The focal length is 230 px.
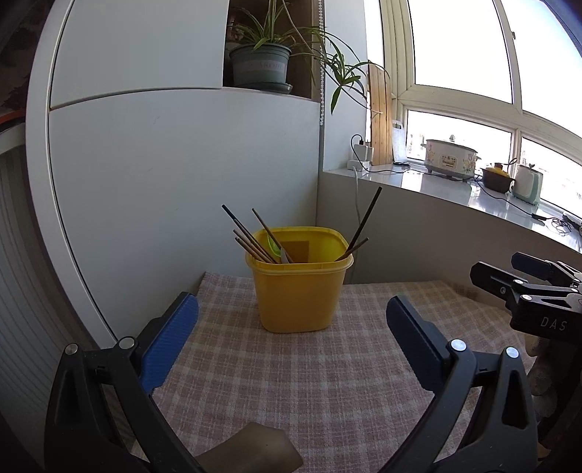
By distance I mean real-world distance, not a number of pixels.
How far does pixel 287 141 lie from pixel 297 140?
3.6 cm

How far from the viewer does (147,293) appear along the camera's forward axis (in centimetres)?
35.0

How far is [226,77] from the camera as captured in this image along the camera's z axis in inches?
17.71

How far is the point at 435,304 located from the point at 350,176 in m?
0.376

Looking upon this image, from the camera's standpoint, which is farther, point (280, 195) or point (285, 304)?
point (280, 195)

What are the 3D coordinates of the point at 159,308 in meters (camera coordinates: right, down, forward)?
(-0.256, 0.143, 0.378)

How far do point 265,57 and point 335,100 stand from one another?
0.638 feet

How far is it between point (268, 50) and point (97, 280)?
21.92 inches

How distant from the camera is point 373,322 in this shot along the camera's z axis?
35.8cm

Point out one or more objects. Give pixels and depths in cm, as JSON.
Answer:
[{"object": "pink checked cloth", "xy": [308, 375], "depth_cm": 27.0}]

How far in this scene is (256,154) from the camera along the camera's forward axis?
448 mm

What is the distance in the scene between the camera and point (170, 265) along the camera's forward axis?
377 mm

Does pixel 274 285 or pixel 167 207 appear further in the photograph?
pixel 167 207

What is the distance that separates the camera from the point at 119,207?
27.5 cm

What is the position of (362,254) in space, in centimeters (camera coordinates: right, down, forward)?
(19.9, 5.0, 61.5)

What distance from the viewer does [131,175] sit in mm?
275

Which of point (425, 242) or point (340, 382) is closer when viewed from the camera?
point (340, 382)

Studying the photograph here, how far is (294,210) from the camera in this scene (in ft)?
1.973
